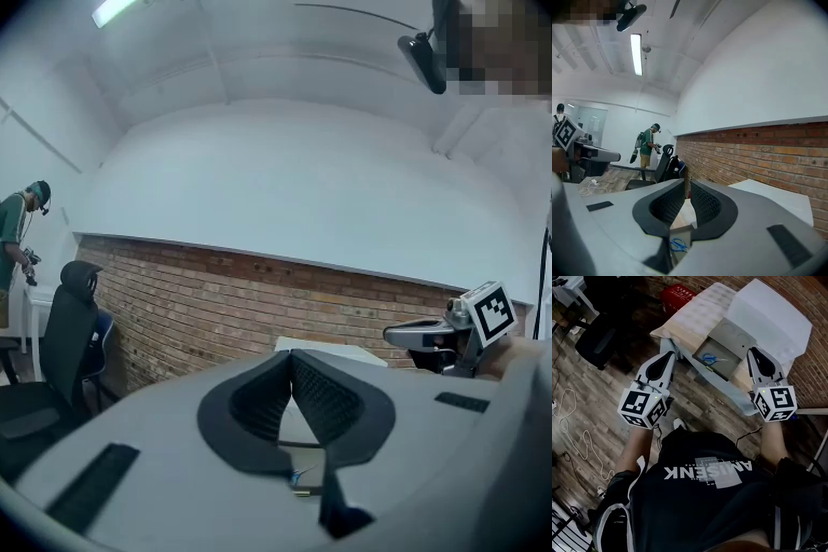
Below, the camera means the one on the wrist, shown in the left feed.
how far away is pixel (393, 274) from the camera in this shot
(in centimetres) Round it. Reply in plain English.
The distance between the lens and pixel (393, 274) is 80cm.

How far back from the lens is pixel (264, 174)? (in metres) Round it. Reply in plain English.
The estimated depth of pixel (264, 174) from the camera is 0.99m.

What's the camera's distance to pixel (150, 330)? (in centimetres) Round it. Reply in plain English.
Seen from the camera, pixel (150, 330) lies at a depth of 99cm.

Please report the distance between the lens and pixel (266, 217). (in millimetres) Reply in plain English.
The range from the camera to pixel (266, 217) is 921mm.

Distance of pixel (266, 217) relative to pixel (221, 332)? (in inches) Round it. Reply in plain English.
From pixel (221, 332) to pixel (266, 217) it is 29in.

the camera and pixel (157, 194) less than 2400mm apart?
Yes.

